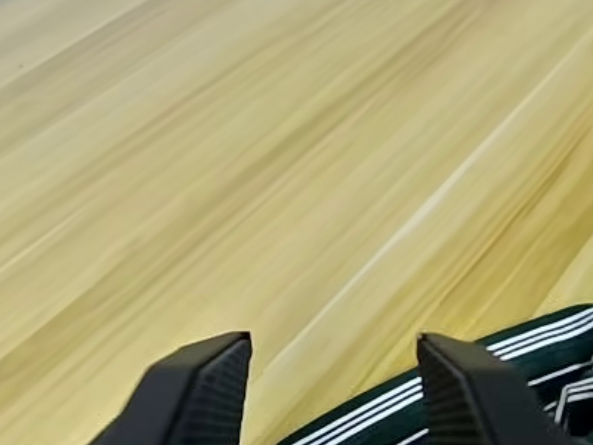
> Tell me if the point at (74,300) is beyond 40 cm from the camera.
no
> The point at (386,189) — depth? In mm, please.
approximately 291 mm
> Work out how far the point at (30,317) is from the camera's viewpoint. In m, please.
approximately 0.271 m
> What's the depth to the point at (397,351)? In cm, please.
approximately 21.4 cm
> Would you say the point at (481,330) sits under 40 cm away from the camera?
yes
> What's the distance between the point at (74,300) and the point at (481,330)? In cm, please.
approximately 23.4 cm
